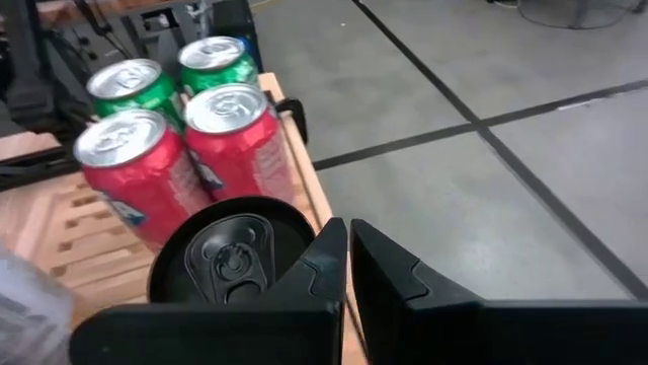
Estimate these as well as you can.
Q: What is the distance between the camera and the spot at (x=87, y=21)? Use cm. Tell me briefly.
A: In this image, the depth of the spot at (x=87, y=21) is roughly 125.8 cm.
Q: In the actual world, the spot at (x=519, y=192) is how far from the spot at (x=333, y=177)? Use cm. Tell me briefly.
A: The straight-line distance between the spot at (x=519, y=192) and the spot at (x=333, y=177) is 89.6 cm.
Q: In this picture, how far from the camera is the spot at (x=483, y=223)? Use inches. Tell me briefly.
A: The z-distance from the camera to the spot at (x=483, y=223) is 57.3 in.
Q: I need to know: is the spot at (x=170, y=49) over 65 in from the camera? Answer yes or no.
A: yes
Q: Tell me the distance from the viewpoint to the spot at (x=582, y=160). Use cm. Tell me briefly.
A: Measured from the camera, the spot at (x=582, y=160) is 163.5 cm away.
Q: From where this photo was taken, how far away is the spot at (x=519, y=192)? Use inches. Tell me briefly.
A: The z-distance from the camera to the spot at (x=519, y=192) is 60.9 in.
